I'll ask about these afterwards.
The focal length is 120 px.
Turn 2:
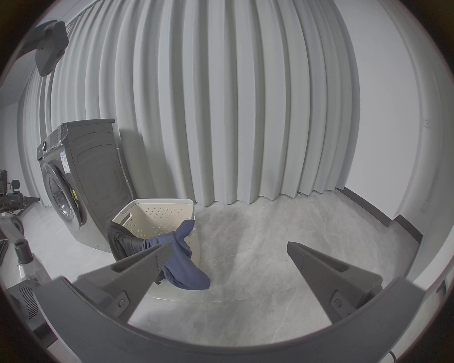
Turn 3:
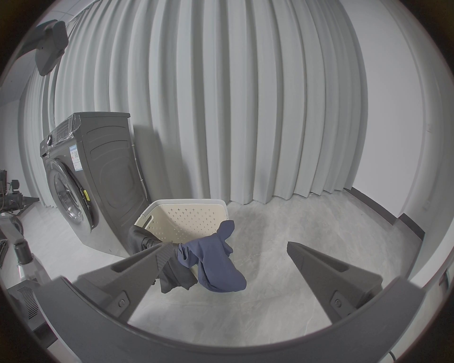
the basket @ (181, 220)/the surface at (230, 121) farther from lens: The surface at (230, 121).
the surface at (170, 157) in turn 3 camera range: 34.7 in.
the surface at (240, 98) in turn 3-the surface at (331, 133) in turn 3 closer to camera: The surface at (240, 98) in turn 3.
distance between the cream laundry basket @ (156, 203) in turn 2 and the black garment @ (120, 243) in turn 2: 10.8 in.
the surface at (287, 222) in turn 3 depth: 34.6 in.
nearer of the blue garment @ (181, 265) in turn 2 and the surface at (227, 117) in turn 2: The blue garment @ (181, 265) in turn 2.
